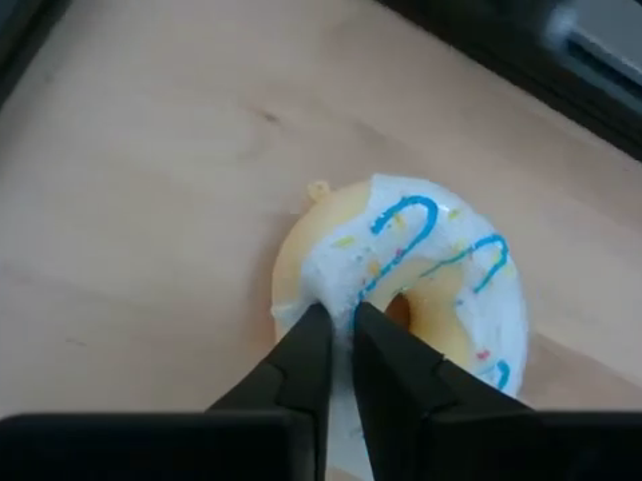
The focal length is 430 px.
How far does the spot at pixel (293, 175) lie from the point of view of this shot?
152 mm from the camera.
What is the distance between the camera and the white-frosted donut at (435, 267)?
Around 117 mm.
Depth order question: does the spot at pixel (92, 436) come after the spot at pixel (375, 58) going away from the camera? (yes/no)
no
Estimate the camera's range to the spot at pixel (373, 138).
The spot at pixel (373, 138) sits about 165 mm away.
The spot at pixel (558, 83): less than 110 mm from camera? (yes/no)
no
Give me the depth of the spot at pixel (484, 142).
181 mm or so.
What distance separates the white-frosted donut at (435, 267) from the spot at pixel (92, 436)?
My estimate is 97 mm.
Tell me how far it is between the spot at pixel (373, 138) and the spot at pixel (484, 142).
I get 50 mm.
